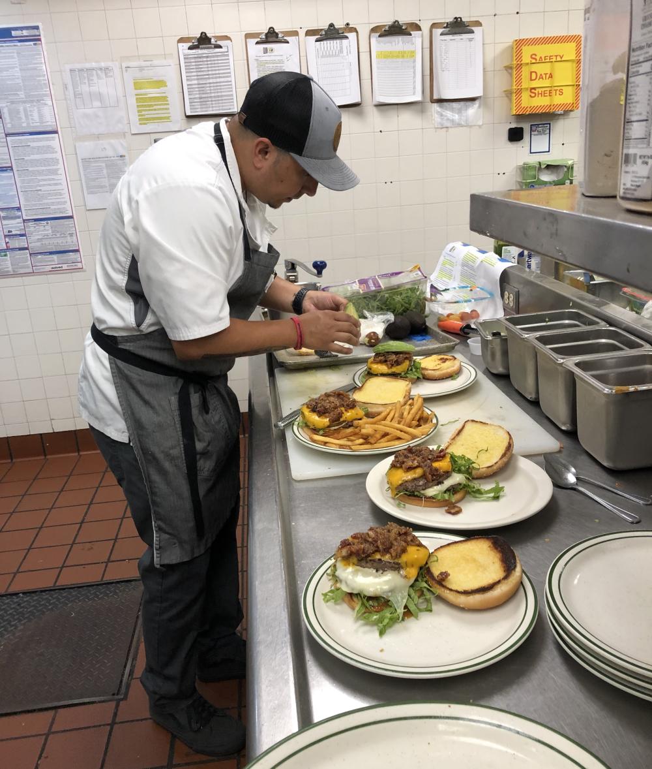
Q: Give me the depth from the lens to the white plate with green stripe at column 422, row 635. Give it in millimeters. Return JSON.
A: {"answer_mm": 1265}
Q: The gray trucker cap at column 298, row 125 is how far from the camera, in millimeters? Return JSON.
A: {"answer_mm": 1746}
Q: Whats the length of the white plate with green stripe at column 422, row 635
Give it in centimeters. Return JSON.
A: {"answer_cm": 28.9}
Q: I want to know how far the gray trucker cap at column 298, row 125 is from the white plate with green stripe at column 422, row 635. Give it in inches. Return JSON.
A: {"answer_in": 37.1}
